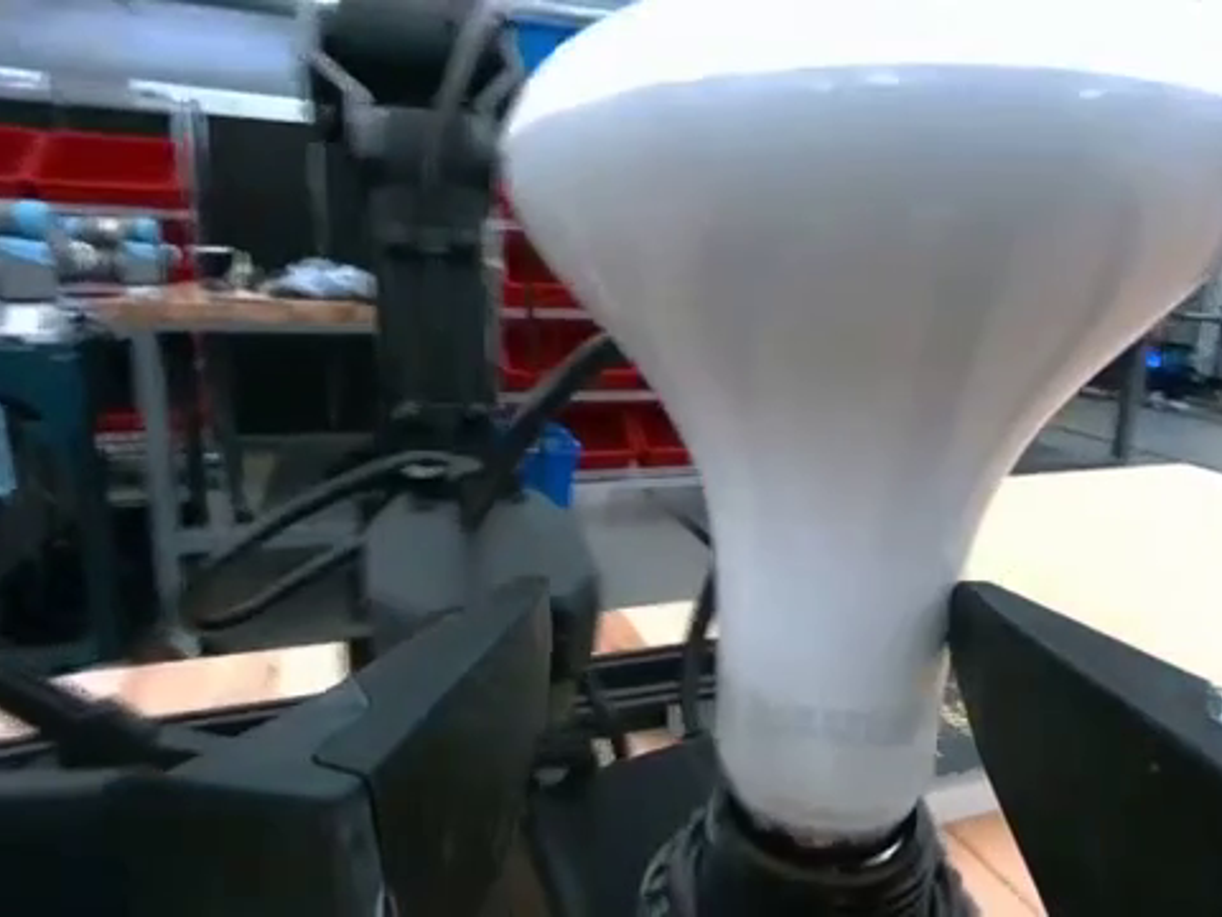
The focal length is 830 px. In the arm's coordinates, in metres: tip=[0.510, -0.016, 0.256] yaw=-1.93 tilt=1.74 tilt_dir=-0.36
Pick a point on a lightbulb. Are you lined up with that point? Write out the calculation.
Lightbulb: pixel (871, 202)
Going straight down, the gripper lands at: (757, 602)
Offset right in the picture ≈ 0.008 m
Offset up in the picture ≈ -0.022 m (measured in the arm's xy plane; from this camera angle, the point appears above the landing spot)
Picture right, in the arm's axes = (cos(yaw), sin(yaw)) = (cos(-1.93), sin(-1.93)) = (-0.352, -0.936)
Picture up, in the arm's axes = (-sin(yaw), cos(yaw)) = (0.936, -0.352)
Move = offset right · picture right + offset up · picture up = 0.008 · (-0.352, -0.936) + (-0.022) · (0.936, -0.352) = (-0.023, 0.000) m
Target = tip + move = (0.510, -0.016) + (-0.023, 0.000) = (0.487, -0.016) m
Length of the move = √((-0.023)² + 0.000²) = 0.023 m
Lined up (within 0.02 m)? 0.023 ≥ 0.02, so no
